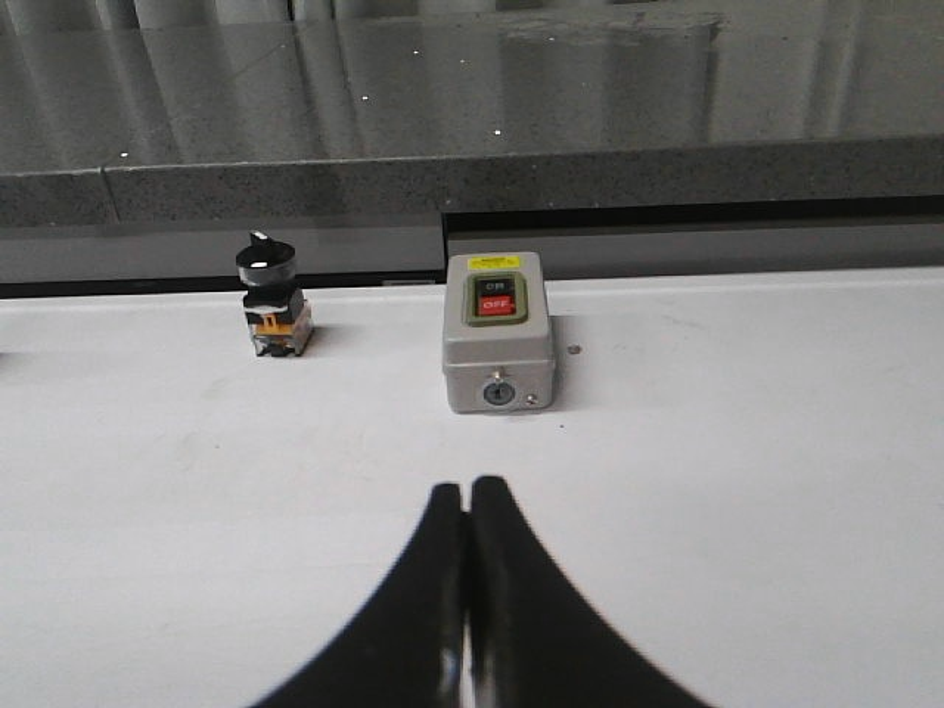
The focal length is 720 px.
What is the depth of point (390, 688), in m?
0.062
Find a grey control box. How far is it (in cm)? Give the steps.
Pixel: (497, 351)
Edges: (443, 335), (553, 329)
Span in pixels = √((553 - 443)² + (335 - 329)²) = 110 px
Physical span ≈ 5.7 cm
Distance from the camera = focal length · physical span / span in pixels = 720 · 5.7 / 110 = 37.3 cm
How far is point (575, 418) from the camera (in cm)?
38.6
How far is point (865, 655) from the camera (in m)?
0.262
